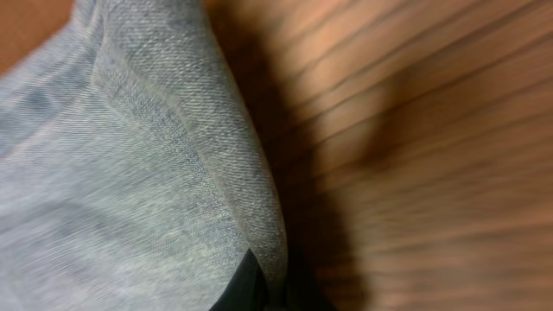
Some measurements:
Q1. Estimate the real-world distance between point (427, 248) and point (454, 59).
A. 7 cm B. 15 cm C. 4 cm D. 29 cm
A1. A. 7 cm

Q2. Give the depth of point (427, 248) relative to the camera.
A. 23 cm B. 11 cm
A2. B. 11 cm

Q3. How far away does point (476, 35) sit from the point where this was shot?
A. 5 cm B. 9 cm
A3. B. 9 cm

